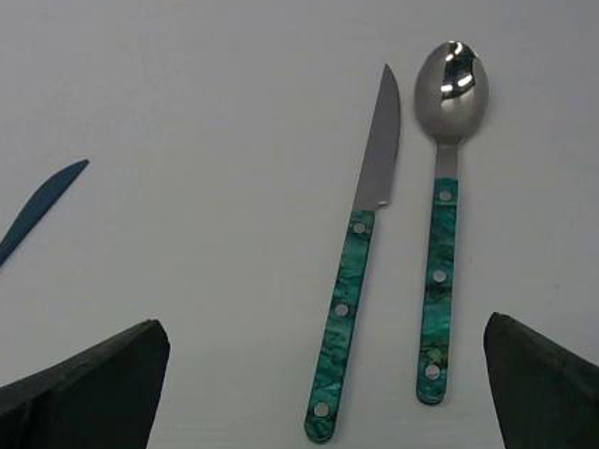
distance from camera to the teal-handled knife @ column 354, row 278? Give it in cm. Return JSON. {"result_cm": 25.9}
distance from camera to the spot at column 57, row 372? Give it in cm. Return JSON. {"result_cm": 10.7}
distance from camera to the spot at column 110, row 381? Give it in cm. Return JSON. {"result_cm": 11.6}
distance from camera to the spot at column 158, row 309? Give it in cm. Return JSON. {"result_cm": 26.9}
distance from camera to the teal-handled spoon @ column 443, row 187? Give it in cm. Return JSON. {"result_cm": 28.3}
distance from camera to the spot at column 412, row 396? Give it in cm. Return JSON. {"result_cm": 22.7}
